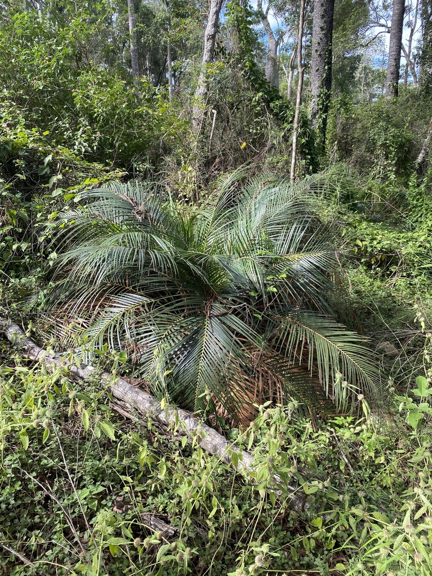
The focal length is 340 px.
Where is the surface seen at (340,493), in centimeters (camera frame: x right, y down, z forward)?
(58, 96, 156)

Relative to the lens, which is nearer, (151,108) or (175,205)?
(175,205)

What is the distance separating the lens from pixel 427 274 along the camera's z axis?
3818mm

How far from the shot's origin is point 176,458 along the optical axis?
4.38 ft

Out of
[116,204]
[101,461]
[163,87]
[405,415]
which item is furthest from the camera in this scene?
[163,87]

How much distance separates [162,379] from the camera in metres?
1.66

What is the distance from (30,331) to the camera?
7.59 ft

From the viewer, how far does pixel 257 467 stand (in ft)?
4.13

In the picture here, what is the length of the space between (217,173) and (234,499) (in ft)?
13.4

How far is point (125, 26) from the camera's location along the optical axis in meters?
16.7

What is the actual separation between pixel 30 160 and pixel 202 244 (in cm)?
195

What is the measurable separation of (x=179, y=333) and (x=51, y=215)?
138cm

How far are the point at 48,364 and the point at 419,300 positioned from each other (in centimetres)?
312

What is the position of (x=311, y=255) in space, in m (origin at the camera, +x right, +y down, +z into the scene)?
(0.64, -0.22, 2.25)

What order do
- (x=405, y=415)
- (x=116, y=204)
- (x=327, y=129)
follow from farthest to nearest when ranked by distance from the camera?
(x=327, y=129) → (x=116, y=204) → (x=405, y=415)

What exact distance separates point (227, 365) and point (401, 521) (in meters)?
1.01

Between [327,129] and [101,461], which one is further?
[327,129]

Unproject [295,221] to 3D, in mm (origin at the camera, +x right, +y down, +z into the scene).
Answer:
(642, -538, 2705)

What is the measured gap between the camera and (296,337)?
7.21 ft

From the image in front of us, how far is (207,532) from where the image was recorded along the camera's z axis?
1345 millimetres

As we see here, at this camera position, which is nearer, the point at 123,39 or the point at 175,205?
the point at 175,205

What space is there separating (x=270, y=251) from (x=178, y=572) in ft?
5.71

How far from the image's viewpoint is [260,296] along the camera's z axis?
2371 millimetres
